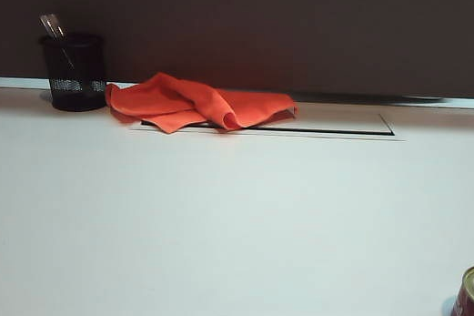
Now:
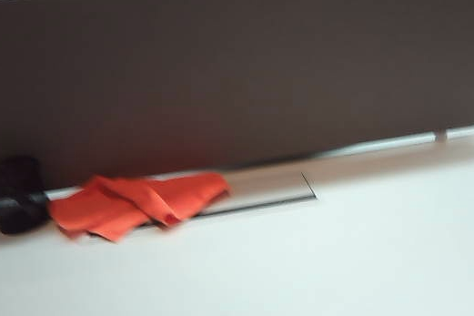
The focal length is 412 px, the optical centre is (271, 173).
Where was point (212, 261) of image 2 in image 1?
[270, 167]
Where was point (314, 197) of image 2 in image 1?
[393, 136]
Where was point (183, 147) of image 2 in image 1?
[255, 59]
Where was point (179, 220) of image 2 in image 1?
[240, 127]
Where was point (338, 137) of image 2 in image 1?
[429, 82]
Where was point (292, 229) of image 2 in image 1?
[365, 156]
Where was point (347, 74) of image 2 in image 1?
[458, 4]
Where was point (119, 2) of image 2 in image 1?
out of view
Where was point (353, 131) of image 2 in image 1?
[448, 78]
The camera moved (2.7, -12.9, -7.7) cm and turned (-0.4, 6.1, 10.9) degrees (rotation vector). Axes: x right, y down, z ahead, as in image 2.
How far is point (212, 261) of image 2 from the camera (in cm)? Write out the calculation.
Match in image 1: (270, 167)
Lens distortion: small
With the camera's turn undone = (270, 167) rotated by (0.4, -6.1, -10.9) degrees = (225, 169)
Disparity in y = 169 - 261 = -92 px
Pixels from centre = 169 - 173 = -4 px
Depth = (focal length * move down - pixels from centre * move ahead) / disparity = (412 * (-12.9) - (-4) * (-7.7)) / (-92) = (-5314.8 - 30.8) / (-92) = -5345.6 / (-92) = 58.1 cm
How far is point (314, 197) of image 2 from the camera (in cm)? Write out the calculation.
Match in image 1: (393, 136)
Lens distortion: small
With the camera's turn undone = (393, 136) rotated by (0.4, -6.1, -10.9) degrees = (338, 116)
Disparity in y = 116 - 197 = -81 px
Pixels from centre = 116 - 173 = -57 px
Depth = (focal length * move down - pixels from centre * move ahead) / disparity = (412 * (-12.9) - (-57) * (-7.7)) / (-81) = (-5314.8 - 438.9) / (-81) = -5753.7 / (-81) = 71.0 cm
